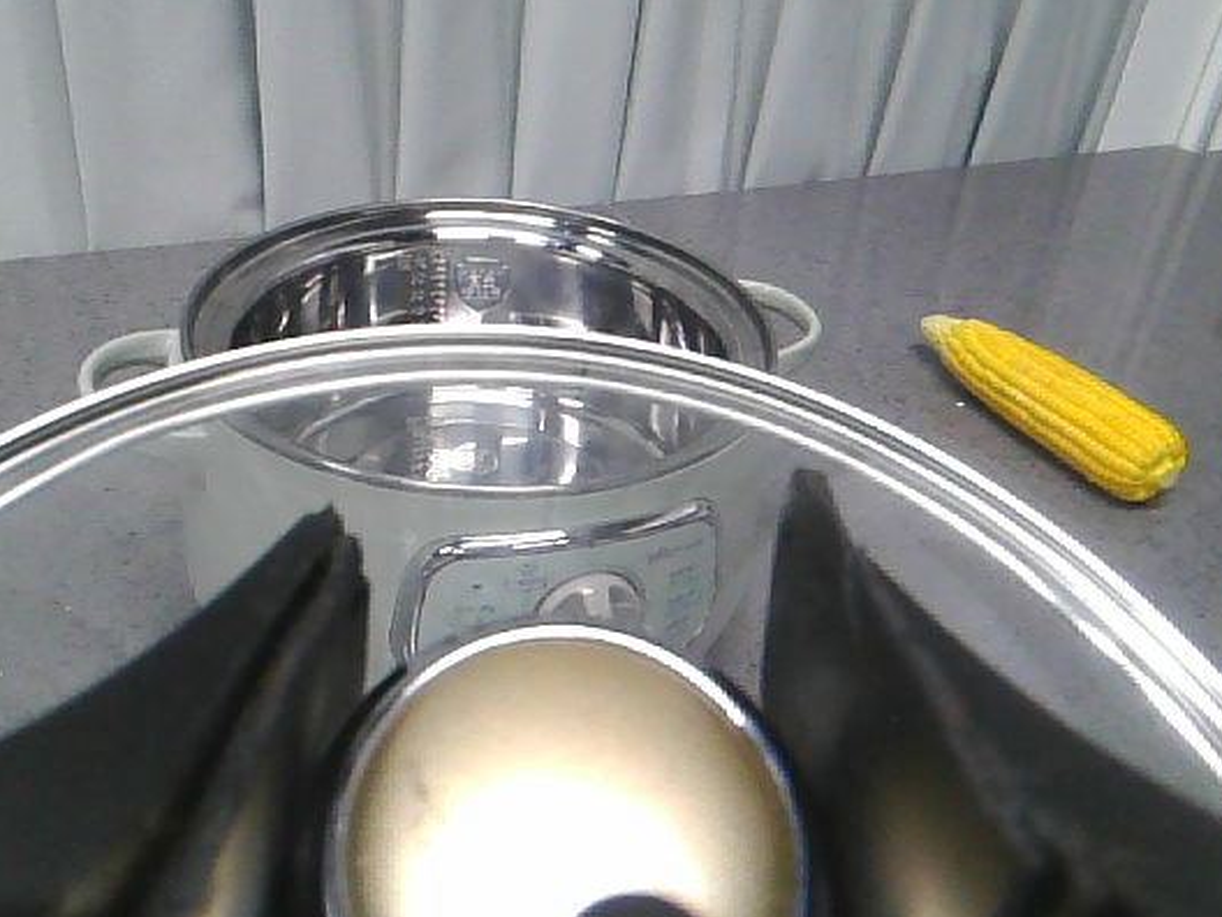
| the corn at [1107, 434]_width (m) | 0.051 |
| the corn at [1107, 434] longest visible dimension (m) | 0.181 |
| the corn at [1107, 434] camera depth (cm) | 61.7 |
